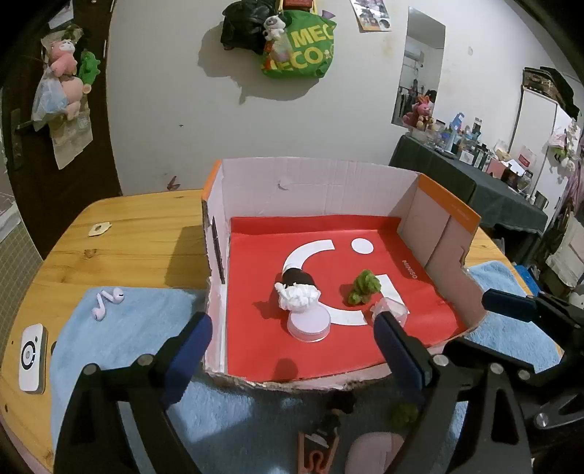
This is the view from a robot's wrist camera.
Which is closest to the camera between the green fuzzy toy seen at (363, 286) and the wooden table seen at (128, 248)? The green fuzzy toy
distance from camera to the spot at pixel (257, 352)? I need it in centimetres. 17.9 centimetres
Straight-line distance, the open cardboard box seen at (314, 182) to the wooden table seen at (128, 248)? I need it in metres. 0.292 metres
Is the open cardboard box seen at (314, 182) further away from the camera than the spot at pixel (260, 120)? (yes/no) No
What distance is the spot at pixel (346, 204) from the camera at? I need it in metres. 0.303 metres
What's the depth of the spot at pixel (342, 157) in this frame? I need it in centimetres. 125.8 centimetres
